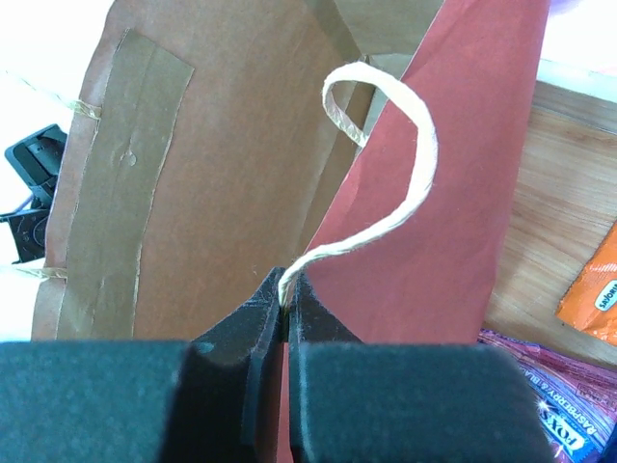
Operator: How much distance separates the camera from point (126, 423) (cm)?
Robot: It's about 2.9 cm away.
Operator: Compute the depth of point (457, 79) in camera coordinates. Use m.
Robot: It's about 0.161 m away.
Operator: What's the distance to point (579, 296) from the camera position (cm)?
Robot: The depth is 27.0 cm.
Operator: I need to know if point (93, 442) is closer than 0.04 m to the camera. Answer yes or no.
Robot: Yes.
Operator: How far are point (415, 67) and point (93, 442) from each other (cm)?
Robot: Around 16.3 cm.
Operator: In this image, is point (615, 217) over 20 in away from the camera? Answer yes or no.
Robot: No.
